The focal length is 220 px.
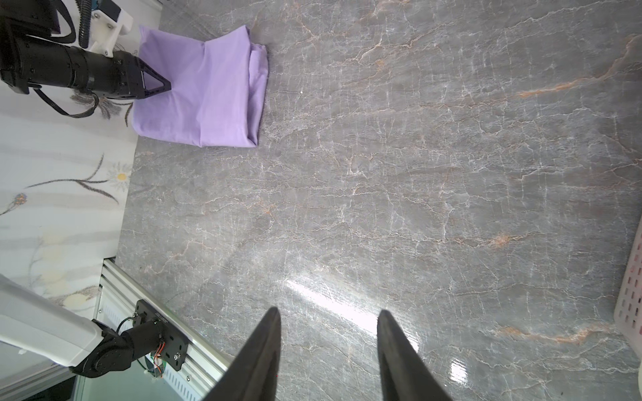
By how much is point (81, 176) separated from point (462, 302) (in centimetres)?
88.9

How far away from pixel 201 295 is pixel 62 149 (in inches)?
19.14

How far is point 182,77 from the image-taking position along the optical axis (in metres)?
0.505

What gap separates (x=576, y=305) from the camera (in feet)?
0.801

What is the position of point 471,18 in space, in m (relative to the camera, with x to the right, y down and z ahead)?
(0.192, -0.218, 0.299)

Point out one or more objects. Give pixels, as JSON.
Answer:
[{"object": "white perforated basket", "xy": [632, 295]}]

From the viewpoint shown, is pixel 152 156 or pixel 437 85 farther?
pixel 152 156

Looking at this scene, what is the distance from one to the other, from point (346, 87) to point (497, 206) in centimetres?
26.6

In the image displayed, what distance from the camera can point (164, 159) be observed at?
57.8 centimetres

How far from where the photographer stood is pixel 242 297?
446mm

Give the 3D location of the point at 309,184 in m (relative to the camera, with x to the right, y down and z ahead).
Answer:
(-0.028, -0.016, 0.389)

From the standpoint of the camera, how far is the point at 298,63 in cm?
41.3

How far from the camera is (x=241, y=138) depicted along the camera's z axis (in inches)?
17.40

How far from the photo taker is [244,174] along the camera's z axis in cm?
45.4

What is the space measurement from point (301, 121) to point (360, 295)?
0.288m

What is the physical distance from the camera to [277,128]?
42.5cm

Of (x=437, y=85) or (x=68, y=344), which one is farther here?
(x=68, y=344)
